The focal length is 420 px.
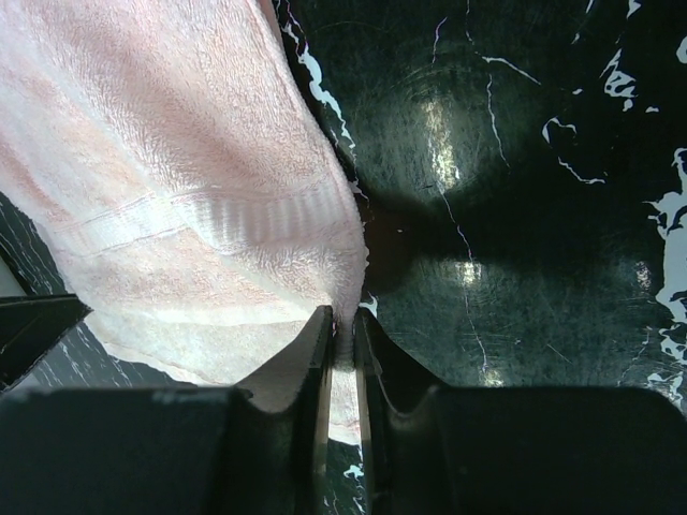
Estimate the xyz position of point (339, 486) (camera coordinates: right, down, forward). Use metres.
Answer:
(-0.006, 0.154, 0.286)

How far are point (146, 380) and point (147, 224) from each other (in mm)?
230

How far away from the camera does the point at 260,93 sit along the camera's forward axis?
15.6 centimetres

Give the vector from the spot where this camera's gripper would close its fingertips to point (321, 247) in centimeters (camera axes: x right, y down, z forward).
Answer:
(-0.9, -2.5, 1.7)

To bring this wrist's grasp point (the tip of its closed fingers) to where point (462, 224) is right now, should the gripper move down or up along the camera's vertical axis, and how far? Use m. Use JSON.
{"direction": "up", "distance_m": 0.032}

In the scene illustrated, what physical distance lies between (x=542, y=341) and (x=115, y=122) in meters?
0.19

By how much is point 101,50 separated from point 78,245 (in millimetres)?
140

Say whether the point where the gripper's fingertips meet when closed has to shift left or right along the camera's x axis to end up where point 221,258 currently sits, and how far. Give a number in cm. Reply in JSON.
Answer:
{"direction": "left", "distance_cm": 5.4}

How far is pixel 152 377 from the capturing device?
38.1 cm

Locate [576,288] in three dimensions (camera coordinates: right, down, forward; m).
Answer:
(0.073, 0.008, 0.133)

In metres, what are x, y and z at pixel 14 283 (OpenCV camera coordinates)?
(-0.364, 0.024, 0.454)

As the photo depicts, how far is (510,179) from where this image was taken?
0.13 meters

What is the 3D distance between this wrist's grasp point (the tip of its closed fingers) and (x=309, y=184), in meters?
0.05

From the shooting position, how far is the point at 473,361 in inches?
6.71

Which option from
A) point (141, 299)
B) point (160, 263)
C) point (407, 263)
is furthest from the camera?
point (141, 299)

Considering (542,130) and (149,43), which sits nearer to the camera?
(542,130)

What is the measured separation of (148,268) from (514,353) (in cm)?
20.1

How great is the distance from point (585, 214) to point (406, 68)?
70 millimetres

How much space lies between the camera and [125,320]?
0.29m

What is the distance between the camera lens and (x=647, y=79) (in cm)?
10.0

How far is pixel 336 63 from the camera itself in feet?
0.47

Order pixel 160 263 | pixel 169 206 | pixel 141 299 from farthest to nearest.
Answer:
1. pixel 141 299
2. pixel 160 263
3. pixel 169 206

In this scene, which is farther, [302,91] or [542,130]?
[302,91]

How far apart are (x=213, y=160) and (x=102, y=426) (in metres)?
0.16

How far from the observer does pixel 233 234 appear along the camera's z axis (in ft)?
0.58

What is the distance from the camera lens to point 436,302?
6.54 inches

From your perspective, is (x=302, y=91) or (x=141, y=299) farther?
(x=141, y=299)
